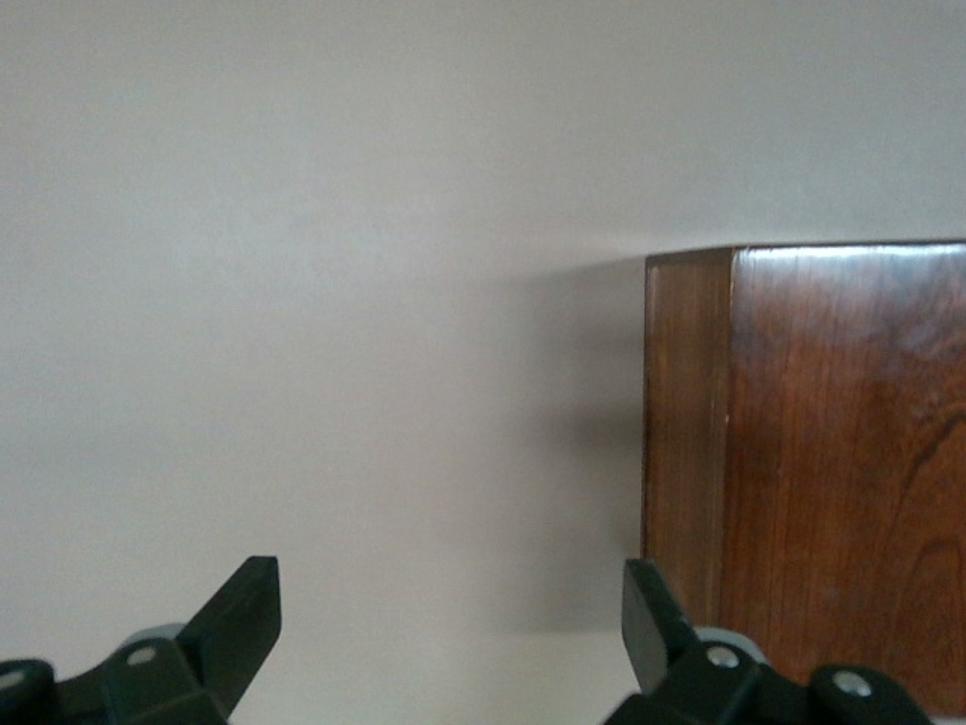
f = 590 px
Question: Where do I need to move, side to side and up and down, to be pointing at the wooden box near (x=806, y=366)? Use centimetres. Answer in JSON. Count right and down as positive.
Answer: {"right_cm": 22.1, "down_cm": -4.5}

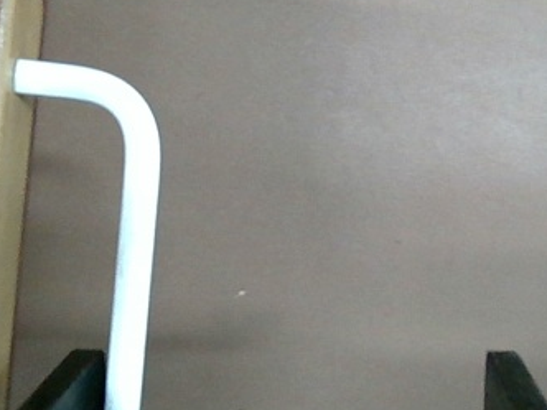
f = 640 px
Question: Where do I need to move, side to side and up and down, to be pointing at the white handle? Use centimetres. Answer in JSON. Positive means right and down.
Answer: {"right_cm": -5.3, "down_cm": -7.8}

